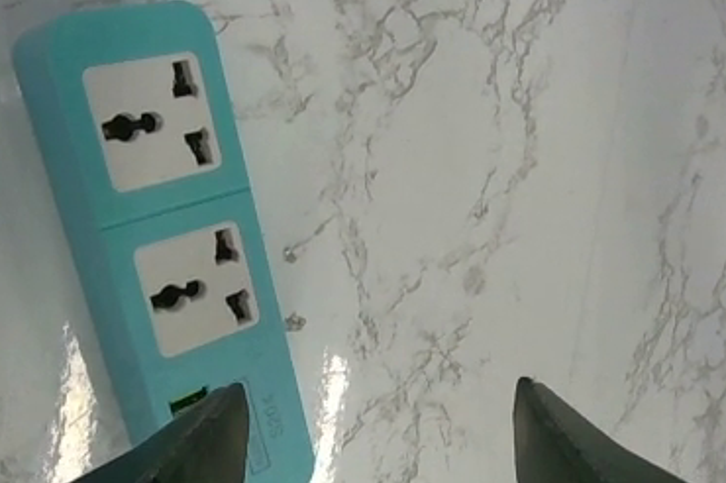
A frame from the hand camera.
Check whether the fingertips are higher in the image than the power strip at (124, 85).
No.
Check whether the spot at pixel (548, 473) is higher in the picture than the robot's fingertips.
No.
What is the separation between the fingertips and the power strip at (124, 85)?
The gap from the gripper tips to the power strip at (124, 85) is around 0.119 m.
